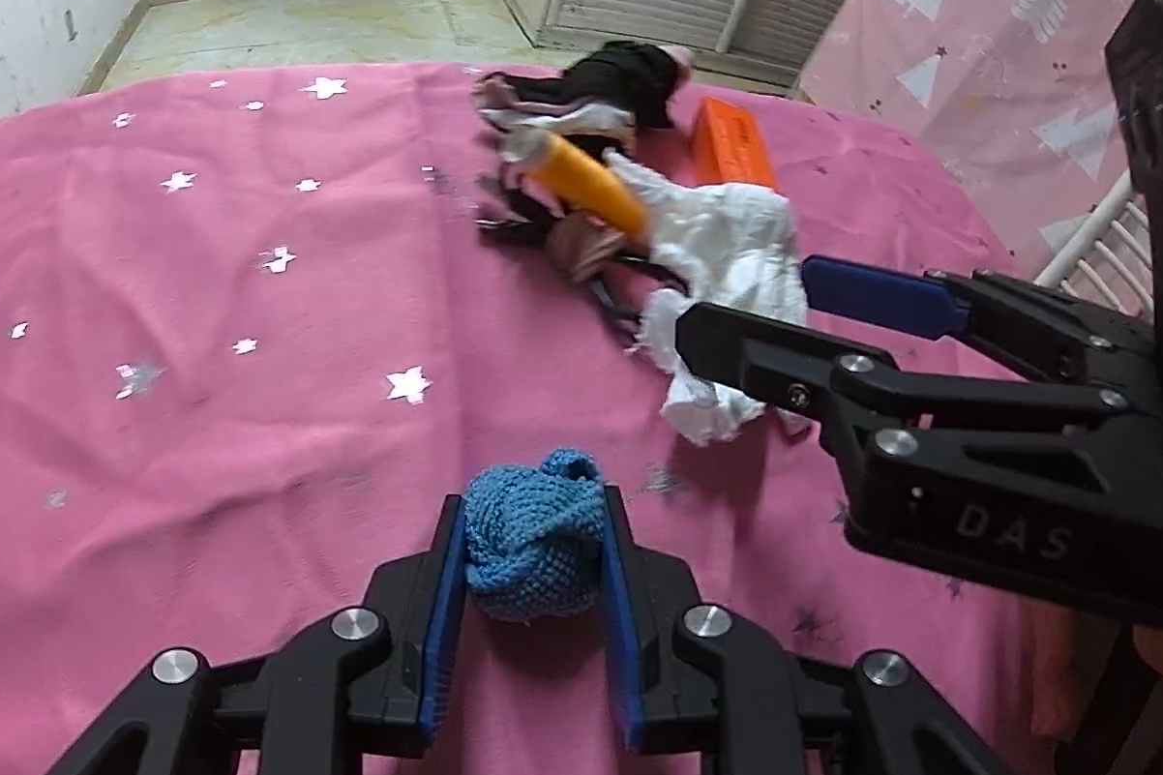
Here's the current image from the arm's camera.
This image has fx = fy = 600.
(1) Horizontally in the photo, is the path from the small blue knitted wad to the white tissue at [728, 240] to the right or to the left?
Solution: right
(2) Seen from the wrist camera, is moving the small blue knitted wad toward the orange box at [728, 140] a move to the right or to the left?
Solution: right
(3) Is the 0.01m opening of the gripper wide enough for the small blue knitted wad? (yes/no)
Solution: no
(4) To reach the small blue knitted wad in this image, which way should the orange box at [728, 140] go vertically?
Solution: down
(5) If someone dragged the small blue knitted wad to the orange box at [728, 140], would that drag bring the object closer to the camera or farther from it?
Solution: farther
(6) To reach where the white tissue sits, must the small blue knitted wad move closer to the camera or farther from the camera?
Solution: farther
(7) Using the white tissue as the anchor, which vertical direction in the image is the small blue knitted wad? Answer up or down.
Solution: down
